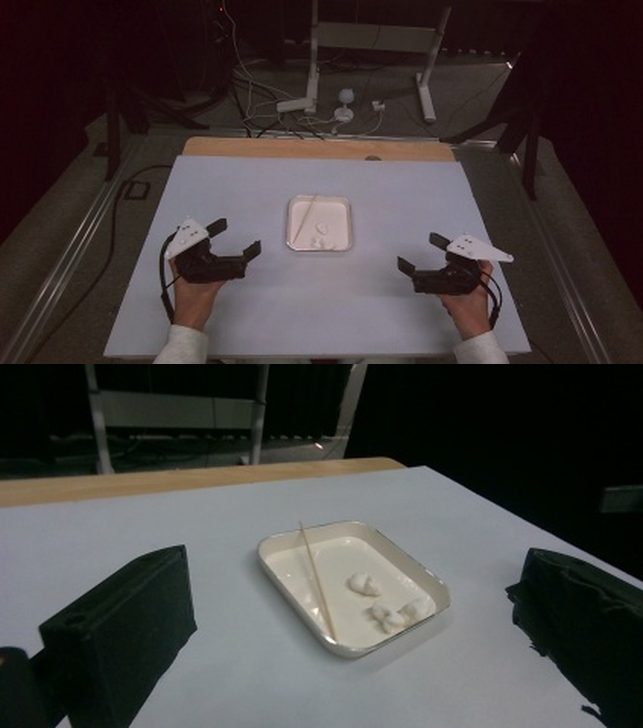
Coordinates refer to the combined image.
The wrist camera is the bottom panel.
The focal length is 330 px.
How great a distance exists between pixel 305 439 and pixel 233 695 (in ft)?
8.51

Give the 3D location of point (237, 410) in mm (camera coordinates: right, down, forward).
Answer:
(-448, -723, 1743)

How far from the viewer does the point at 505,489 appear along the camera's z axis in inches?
36.76

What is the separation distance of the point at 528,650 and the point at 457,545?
0.540 ft

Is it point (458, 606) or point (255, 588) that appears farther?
point (458, 606)

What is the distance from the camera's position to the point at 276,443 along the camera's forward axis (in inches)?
96.30

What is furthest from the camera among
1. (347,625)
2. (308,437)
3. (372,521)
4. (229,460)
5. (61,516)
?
(308,437)

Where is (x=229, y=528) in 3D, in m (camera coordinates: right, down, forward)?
(-0.099, -0.019, 0.357)

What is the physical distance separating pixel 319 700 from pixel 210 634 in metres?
0.09

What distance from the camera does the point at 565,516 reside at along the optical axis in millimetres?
822

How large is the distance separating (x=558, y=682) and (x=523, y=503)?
2.469 feet

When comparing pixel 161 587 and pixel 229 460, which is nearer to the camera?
pixel 161 587

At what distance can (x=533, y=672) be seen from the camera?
0.916 feet

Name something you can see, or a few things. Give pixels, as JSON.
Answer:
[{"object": "tray", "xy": [284, 574]}]

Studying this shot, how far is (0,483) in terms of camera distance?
369 millimetres

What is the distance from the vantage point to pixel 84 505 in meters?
0.33

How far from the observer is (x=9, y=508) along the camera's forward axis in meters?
0.30

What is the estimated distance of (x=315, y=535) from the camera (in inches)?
14.18
